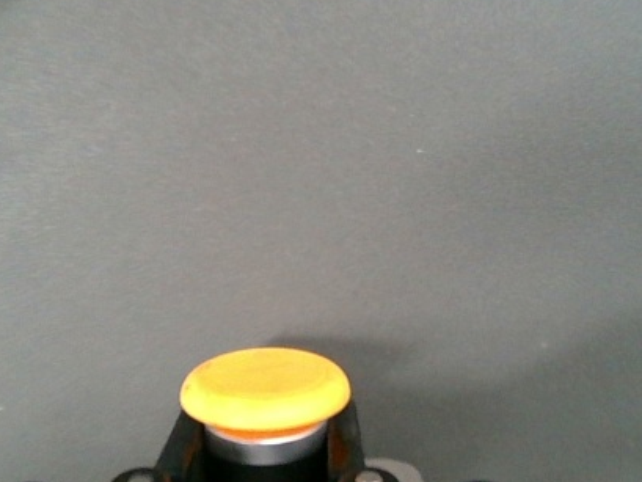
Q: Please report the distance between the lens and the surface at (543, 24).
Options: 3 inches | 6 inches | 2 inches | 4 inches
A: 6 inches
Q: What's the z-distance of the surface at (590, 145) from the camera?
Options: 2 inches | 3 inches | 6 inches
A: 6 inches
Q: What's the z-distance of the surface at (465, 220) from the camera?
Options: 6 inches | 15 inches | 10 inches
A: 6 inches
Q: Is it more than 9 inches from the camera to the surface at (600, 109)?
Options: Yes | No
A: No
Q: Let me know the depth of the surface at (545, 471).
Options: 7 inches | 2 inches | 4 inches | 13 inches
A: 7 inches
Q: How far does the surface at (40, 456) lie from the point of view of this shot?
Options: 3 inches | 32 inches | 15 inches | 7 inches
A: 7 inches
